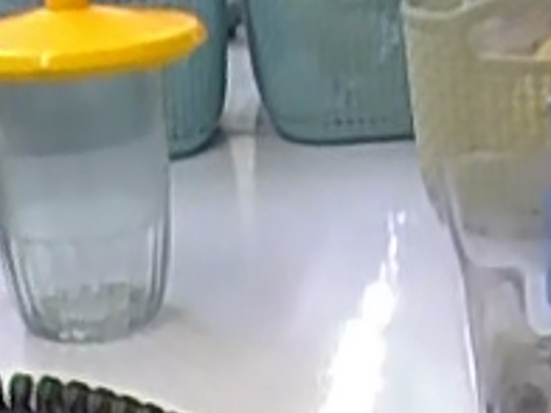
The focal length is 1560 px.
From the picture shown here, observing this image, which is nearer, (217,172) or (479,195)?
(479,195)

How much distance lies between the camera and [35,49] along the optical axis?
471 millimetres

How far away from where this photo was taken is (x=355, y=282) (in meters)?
0.724

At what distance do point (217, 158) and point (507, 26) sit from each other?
0.195 meters

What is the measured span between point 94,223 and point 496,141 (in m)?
0.149

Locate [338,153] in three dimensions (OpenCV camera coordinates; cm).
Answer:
(2.8, -2.4, 70.1)

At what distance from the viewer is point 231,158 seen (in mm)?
729

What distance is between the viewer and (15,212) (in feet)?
1.707

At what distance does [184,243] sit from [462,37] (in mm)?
192

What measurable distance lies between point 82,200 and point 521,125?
156 millimetres

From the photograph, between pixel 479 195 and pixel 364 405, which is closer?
pixel 479 195

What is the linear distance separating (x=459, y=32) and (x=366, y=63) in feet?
0.528

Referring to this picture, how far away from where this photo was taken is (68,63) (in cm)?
46.6

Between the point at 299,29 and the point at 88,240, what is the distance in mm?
198

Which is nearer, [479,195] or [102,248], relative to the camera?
[479,195]

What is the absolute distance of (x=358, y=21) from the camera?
68.1 cm

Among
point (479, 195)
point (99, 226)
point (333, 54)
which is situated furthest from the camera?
point (333, 54)

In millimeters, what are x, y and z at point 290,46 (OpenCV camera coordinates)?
(7, -72, 695)

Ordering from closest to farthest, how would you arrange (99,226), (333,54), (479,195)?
(479,195) < (99,226) < (333,54)

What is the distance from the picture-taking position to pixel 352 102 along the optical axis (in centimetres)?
70.1

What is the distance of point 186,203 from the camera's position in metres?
0.677

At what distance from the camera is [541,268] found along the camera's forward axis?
1.601ft

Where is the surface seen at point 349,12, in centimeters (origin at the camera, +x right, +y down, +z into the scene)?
(3.2, -8.4, 67.7)
